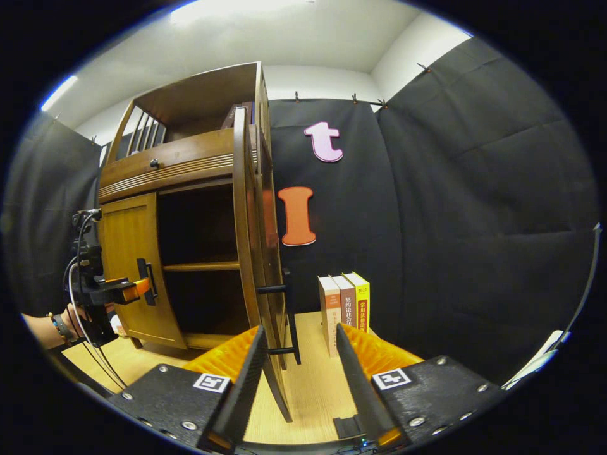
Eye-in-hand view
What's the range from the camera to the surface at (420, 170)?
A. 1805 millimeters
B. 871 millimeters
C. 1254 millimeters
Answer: B.
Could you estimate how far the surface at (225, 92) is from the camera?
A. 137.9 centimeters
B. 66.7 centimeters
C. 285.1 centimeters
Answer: B.
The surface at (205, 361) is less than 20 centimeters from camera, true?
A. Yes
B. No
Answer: A.
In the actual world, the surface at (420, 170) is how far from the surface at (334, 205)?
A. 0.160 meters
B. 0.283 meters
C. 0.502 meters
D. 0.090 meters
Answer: C.
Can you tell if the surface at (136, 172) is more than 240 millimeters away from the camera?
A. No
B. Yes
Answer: B.
